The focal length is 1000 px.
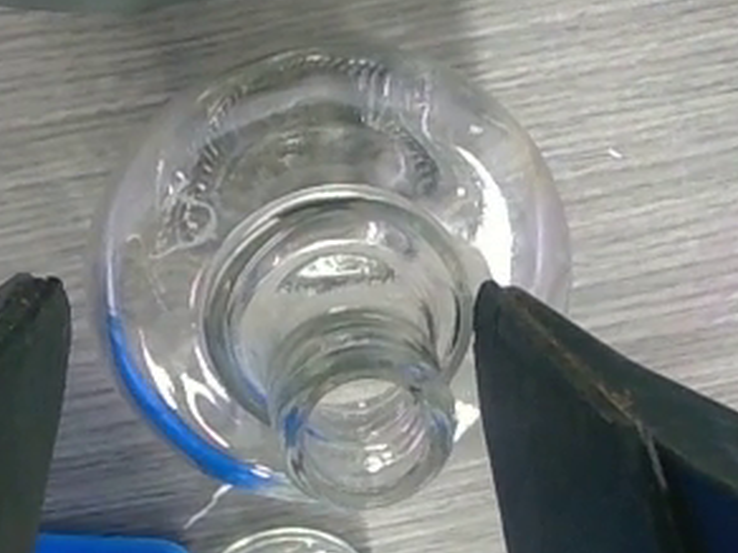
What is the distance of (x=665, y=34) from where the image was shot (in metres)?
0.199

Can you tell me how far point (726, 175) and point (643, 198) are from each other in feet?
0.059

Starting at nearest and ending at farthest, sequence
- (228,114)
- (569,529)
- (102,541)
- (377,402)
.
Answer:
1. (569,529)
2. (377,402)
3. (228,114)
4. (102,541)

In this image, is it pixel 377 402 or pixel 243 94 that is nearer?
pixel 377 402

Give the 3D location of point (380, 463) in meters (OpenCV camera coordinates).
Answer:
(0.001, 0.025, 0.138)

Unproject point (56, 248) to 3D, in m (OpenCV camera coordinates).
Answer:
(-0.064, -0.006, 0.199)

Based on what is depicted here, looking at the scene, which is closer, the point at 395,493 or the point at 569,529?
the point at 569,529

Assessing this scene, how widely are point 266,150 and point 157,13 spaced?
4.5cm

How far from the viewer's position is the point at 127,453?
22.0 centimetres

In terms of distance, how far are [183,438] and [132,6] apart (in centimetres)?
7.3

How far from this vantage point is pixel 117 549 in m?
0.223

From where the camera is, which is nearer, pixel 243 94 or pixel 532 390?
pixel 532 390

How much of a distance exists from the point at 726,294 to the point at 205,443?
0.407 feet

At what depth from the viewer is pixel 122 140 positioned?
192mm

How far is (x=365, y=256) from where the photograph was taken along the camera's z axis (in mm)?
150

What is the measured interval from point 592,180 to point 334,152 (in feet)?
0.239

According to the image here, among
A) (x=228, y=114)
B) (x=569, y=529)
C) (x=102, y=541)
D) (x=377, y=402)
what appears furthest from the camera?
(x=102, y=541)

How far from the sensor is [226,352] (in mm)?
150

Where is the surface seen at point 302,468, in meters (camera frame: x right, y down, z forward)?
(-0.009, 0.026, 0.138)

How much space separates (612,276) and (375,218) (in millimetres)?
84

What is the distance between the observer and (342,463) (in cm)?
13.7

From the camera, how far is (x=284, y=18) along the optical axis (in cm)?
18.7

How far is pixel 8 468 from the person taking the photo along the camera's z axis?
11.5 centimetres
